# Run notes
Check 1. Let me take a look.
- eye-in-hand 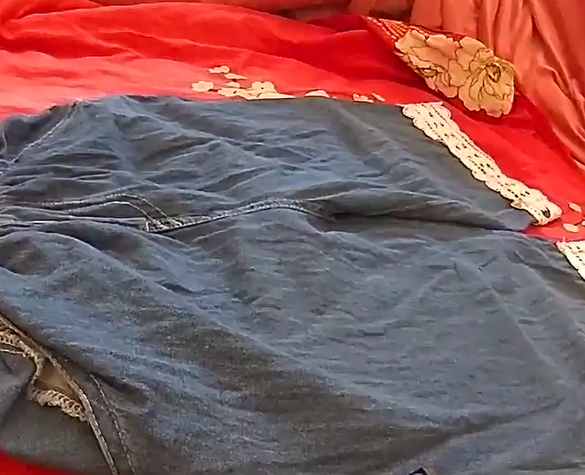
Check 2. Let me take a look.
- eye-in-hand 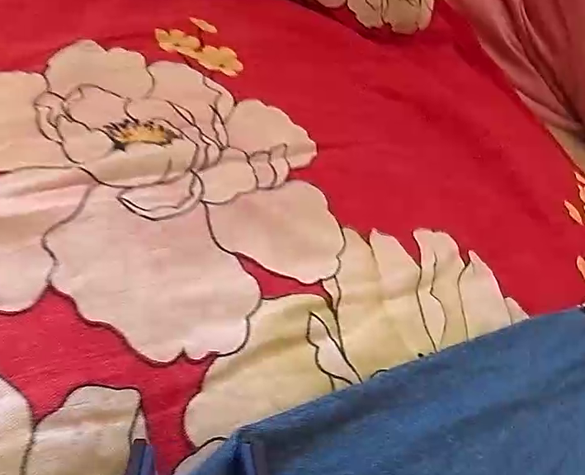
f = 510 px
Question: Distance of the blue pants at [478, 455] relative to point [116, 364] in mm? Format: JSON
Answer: {"value_mm": 106}

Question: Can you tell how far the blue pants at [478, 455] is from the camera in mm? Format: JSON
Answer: {"value_mm": 132}

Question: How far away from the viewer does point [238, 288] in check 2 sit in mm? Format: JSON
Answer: {"value_mm": 155}

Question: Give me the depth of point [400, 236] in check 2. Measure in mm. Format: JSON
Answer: {"value_mm": 209}

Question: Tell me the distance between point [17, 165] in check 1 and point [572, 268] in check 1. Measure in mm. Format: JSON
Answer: {"value_mm": 421}

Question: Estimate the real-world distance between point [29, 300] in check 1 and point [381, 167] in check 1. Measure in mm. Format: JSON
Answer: {"value_mm": 312}

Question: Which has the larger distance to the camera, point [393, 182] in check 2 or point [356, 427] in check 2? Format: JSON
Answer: {"value": "point [393, 182] in check 2"}

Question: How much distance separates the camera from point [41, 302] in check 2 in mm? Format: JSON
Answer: {"value_mm": 125}

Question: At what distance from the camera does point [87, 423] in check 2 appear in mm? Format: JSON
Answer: {"value_mm": 106}

